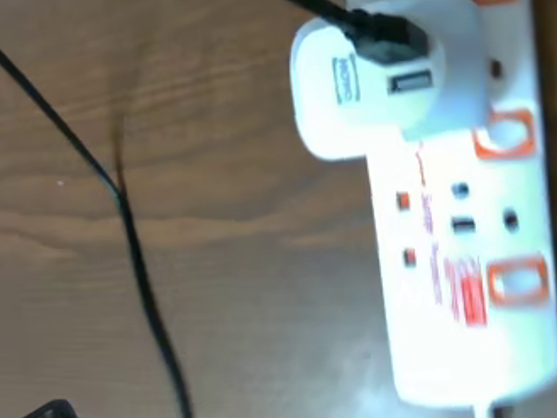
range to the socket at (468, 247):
200 mm
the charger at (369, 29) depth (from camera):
144 mm
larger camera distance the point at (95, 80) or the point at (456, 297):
the point at (95, 80)
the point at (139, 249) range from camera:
315 mm
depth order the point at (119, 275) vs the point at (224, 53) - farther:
the point at (119, 275)
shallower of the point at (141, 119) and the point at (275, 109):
the point at (275, 109)
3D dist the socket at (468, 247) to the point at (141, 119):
188 mm
